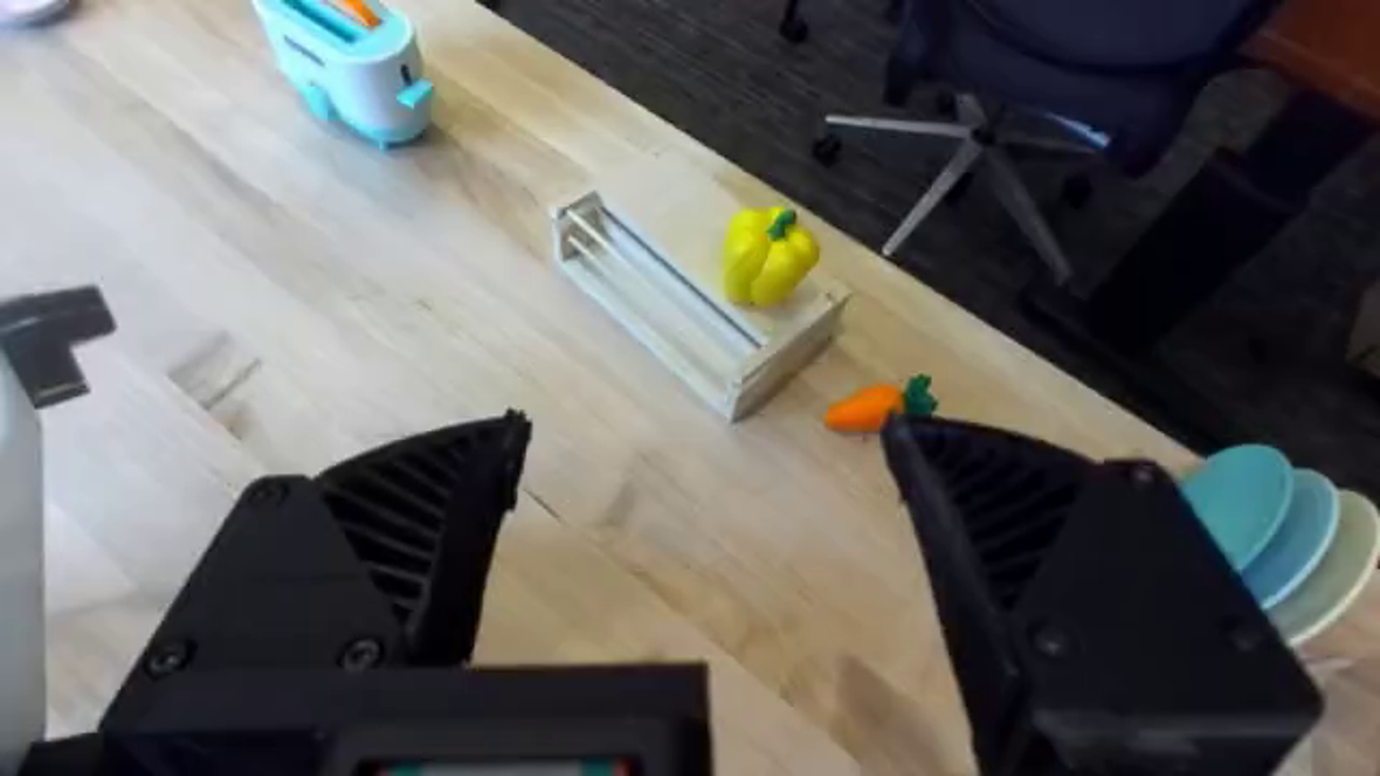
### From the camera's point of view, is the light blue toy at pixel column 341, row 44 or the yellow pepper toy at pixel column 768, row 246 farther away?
The light blue toy.

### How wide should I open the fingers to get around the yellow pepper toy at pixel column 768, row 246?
5.7 centimetres.

